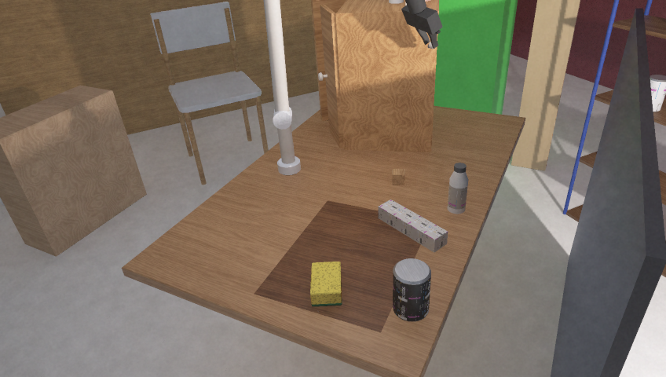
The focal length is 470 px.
* **nearer of the can near (x=411, y=289) and the cube near (x=398, y=177):** The can.
* **nearer of the box near (x=413, y=225) and point (x=376, y=143):** The box near (x=413, y=225).
* **nearer of point (x=441, y=14) and the bottle near (x=458, y=189):** The bottle near (x=458, y=189).
* **nearer of point (x=396, y=277) and point (x=126, y=345):** Point (x=396, y=277).
* **nearer of point (x=11, y=265) and point (x=412, y=235):** Point (x=412, y=235).
* **range to point (x=527, y=225):** 7ft.
